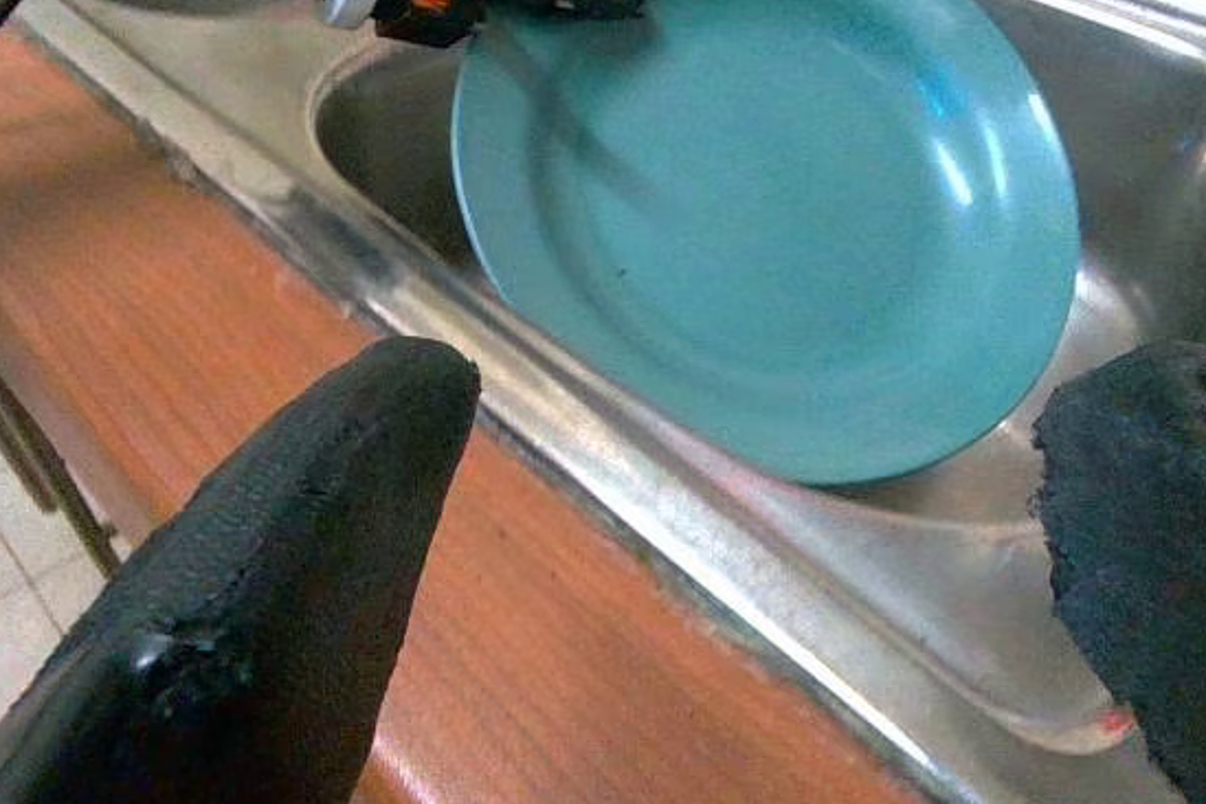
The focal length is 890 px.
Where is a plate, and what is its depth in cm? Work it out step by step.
Location: (776, 196)
Edges: (561, 19), (1039, 371)
Size in the image = √((1039 - 561)² + (371 - 19)²) = 594 px
Actual size ≈ 20.1 cm
Distance from the camera = focal length × actual size / size in the image = 890 × 20.1 / 594 = 30.1 cm
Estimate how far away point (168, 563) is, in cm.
6.1
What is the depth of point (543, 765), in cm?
14.9
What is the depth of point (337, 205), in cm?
25.7
